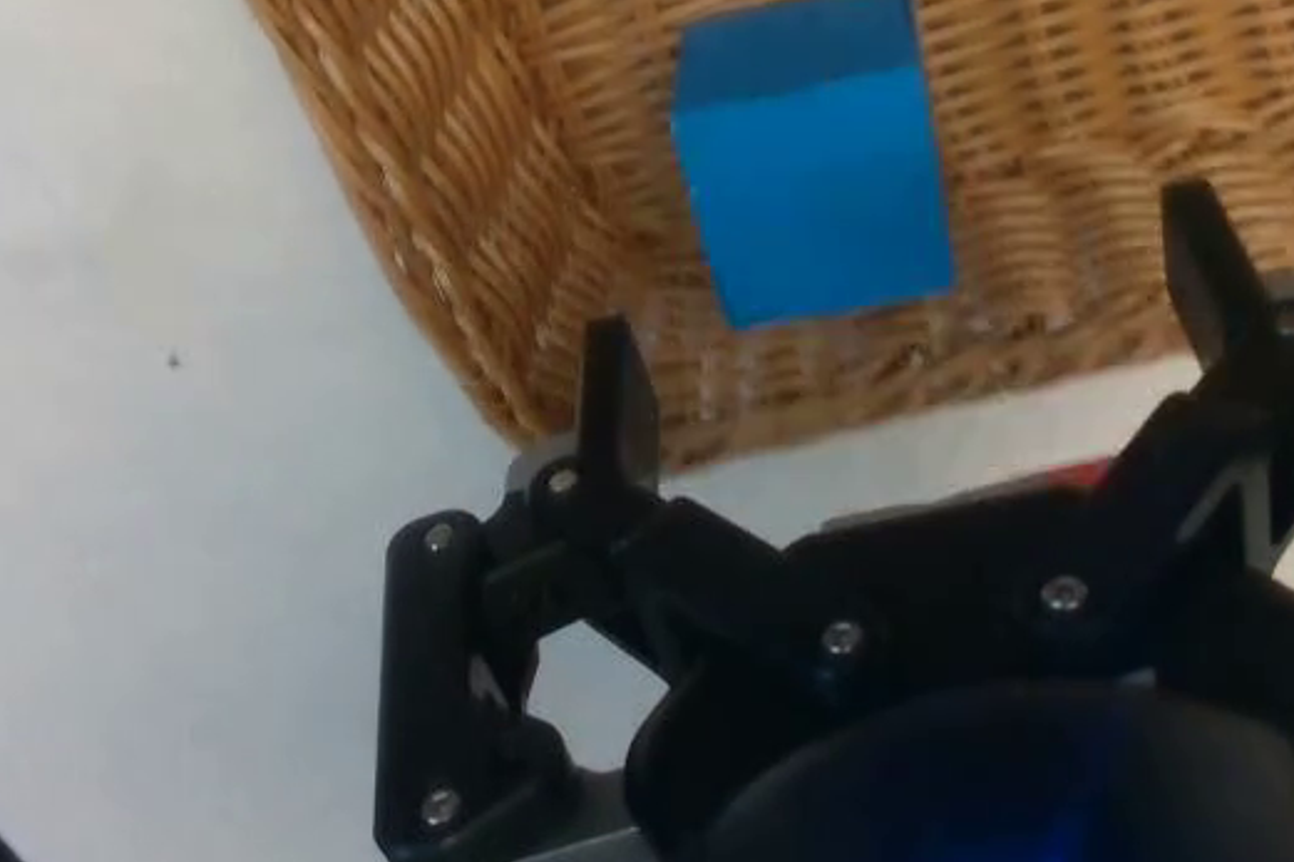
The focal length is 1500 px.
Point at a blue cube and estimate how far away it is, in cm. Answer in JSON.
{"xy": [800, 110], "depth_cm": 28.9}
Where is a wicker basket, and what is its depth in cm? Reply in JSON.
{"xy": [1287, 31], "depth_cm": 33.0}
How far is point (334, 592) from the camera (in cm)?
45.5
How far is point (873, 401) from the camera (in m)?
0.334
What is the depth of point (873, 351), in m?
0.338
